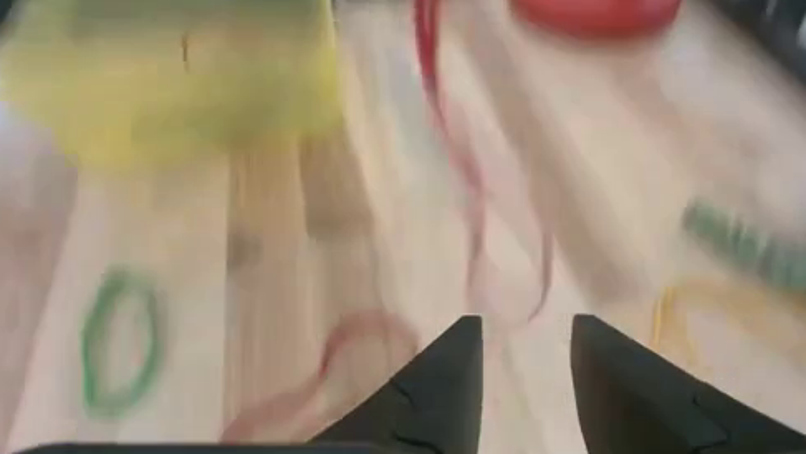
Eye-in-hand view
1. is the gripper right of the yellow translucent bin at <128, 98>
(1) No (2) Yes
2
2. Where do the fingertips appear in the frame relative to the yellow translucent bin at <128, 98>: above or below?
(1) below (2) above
1
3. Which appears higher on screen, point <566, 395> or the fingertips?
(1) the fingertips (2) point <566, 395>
1
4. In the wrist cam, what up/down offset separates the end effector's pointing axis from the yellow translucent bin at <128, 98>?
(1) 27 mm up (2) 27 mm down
1
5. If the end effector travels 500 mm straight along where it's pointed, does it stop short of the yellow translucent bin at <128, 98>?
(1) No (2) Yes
1
